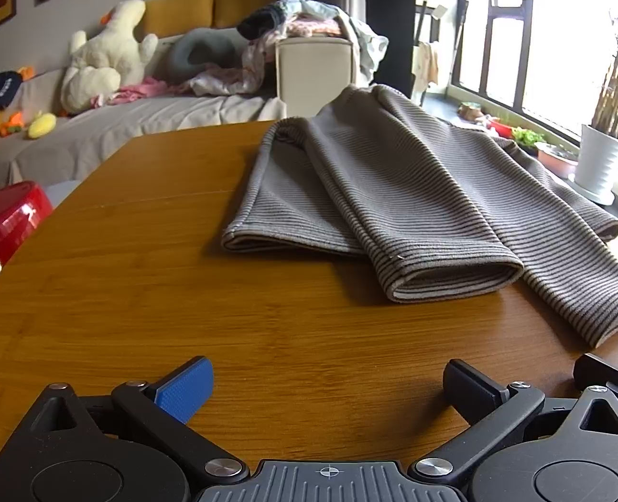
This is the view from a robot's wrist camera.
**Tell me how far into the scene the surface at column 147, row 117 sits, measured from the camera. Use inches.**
41.6 inches.

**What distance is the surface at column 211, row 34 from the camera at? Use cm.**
134.8 centimetres.

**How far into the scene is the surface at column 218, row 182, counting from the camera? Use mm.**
335 millimetres.

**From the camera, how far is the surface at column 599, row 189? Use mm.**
1453 millimetres.

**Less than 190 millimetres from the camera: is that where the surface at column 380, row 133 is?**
No.

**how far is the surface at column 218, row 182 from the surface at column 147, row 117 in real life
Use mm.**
935 millimetres.

